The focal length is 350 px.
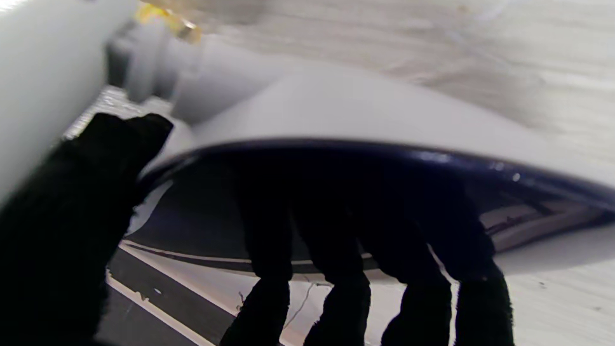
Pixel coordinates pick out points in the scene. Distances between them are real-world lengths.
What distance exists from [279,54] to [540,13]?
0.073m

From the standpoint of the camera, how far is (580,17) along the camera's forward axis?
8.0cm

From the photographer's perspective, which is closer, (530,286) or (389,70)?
(389,70)

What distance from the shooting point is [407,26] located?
96 mm

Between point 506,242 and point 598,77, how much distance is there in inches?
1.79

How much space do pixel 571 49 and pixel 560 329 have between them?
0.525ft

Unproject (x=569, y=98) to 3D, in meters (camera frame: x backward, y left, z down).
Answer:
(-0.094, -0.066, -0.019)

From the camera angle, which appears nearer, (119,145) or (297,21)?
(119,145)

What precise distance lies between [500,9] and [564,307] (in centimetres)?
14.8

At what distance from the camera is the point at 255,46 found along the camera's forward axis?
0.399 feet

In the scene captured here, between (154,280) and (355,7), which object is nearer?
(355,7)

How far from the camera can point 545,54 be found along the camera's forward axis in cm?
8.8

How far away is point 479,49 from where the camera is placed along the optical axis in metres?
0.094

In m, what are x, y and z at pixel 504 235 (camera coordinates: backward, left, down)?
(-0.097, -0.053, 0.017)

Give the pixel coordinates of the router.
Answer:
[384, 121]

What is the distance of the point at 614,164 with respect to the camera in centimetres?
10.1

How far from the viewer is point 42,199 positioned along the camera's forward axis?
5.8cm

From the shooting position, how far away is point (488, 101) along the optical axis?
0.102 m
